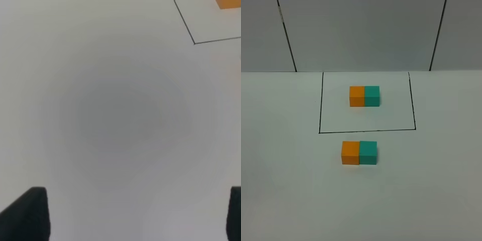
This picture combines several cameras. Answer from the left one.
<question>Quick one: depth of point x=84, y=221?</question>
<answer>about 28.7 cm</answer>
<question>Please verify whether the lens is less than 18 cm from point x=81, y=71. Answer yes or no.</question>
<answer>no</answer>
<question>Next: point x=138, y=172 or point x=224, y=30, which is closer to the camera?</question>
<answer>point x=138, y=172</answer>
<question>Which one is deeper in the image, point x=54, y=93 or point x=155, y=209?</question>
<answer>point x=54, y=93</answer>
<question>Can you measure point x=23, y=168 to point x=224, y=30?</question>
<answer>about 40.5 cm</answer>
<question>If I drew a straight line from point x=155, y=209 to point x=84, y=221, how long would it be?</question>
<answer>about 8.1 cm</answer>
